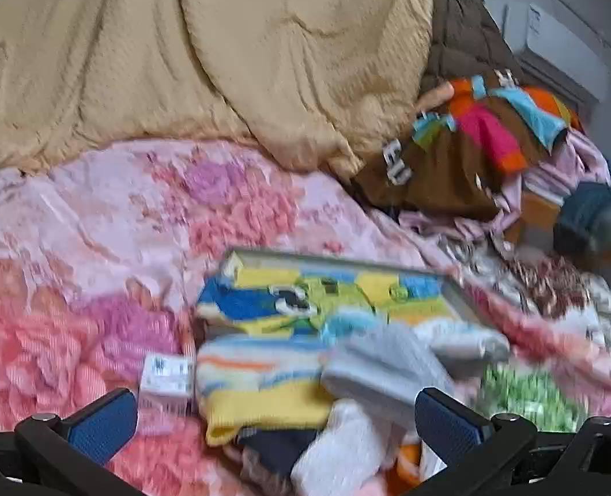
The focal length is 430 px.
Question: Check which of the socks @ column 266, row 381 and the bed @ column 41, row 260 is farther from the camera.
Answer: bed

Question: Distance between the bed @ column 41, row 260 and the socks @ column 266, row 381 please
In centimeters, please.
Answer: 27.2

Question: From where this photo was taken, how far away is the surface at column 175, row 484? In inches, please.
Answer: 9.1

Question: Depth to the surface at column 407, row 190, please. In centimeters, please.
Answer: 87.5

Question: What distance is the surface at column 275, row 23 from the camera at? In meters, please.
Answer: 1.106

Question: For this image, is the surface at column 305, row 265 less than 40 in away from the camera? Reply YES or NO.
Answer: YES

